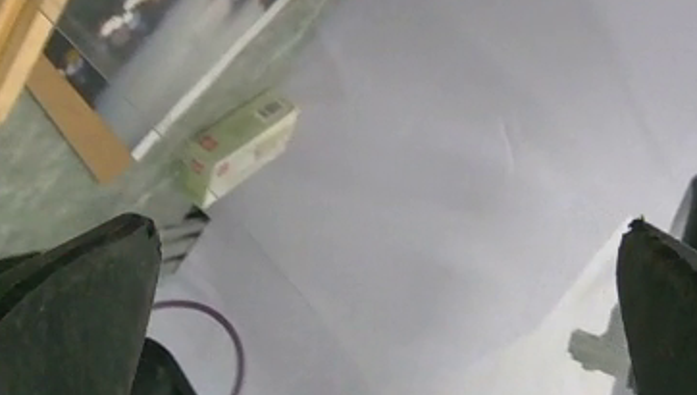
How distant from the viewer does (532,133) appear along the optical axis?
2.533ft

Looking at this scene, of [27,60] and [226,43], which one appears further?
[226,43]

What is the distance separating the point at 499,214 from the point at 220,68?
30.7cm

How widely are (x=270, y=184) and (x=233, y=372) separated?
0.641 feet

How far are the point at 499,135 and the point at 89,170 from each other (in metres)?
0.378

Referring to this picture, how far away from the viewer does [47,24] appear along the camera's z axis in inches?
15.26

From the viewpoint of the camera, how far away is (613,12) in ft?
2.447

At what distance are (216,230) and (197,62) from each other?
30.2 cm

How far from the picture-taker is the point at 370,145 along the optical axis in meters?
0.816

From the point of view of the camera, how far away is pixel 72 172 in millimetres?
564

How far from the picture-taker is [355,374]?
83.3 cm

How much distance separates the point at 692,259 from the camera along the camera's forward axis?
115 mm

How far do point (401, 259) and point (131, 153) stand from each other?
1.007 ft

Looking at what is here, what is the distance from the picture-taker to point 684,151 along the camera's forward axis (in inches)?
28.96

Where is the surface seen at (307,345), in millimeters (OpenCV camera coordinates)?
(-39, 146, 846)

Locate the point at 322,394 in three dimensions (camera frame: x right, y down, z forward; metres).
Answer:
(-0.023, 0.193, 0.844)

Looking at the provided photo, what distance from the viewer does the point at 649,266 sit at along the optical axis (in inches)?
4.93

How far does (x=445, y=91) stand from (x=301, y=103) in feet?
0.478

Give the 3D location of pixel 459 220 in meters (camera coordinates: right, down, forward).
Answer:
(0.108, 0.021, 0.796)
